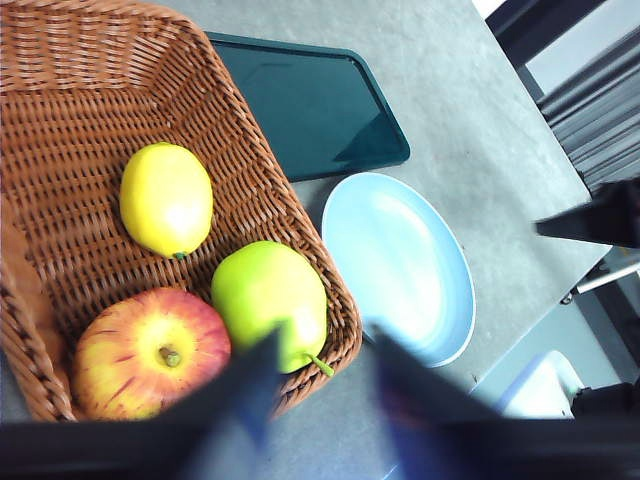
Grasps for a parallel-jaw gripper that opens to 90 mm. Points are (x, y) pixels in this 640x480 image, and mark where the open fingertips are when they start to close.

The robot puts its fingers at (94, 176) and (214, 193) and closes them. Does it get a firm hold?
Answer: Yes

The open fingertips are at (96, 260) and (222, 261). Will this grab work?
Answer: No

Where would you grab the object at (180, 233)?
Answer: [[100, 202], [213, 212]]

